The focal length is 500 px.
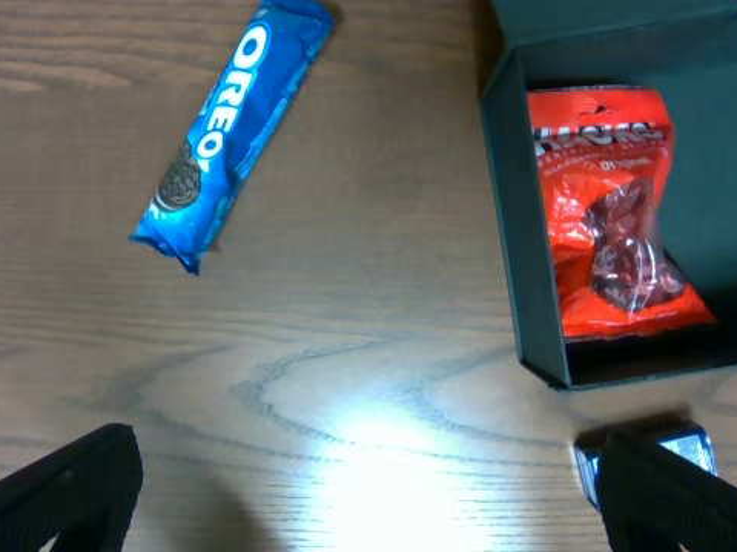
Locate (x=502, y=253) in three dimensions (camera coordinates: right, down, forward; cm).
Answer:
(9.0, -1.5, 33.4)

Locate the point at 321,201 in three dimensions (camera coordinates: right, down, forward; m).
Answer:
(-0.032, -0.050, 0.338)

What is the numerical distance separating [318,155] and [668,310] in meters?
0.23

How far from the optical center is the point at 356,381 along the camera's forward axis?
340mm

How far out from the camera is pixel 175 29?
338mm

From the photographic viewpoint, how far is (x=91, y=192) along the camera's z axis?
1.125 ft

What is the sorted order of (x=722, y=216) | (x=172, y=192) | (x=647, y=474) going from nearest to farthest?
(x=647, y=474)
(x=172, y=192)
(x=722, y=216)

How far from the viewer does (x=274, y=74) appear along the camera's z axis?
0.30 meters

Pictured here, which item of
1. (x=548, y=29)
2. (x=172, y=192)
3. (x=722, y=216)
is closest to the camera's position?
(x=548, y=29)

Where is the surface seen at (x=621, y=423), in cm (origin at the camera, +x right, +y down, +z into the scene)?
(17.0, 10.0, 33.5)

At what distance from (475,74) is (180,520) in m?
0.37

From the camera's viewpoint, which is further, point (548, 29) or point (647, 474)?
point (548, 29)

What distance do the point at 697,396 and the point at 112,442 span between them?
0.37 m

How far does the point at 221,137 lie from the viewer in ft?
0.97

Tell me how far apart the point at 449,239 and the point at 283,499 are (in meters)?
0.21

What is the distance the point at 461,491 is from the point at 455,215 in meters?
0.19

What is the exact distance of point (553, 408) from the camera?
1.104ft

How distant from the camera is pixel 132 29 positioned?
1.113 ft

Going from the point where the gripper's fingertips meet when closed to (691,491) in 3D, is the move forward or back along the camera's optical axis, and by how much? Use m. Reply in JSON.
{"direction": "back", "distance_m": 0.027}

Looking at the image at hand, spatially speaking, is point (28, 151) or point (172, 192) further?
point (28, 151)

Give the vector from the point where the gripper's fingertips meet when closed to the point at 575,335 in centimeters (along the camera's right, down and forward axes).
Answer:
(11.6, -0.1, 18.1)

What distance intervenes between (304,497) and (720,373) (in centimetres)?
29.4

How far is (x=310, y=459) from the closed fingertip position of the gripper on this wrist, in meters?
0.27

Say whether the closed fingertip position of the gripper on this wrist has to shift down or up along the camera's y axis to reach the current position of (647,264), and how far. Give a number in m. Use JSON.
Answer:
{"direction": "up", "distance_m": 0.040}

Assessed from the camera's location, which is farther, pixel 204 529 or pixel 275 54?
pixel 204 529

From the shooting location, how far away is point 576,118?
30.2 centimetres

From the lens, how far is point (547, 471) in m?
0.34
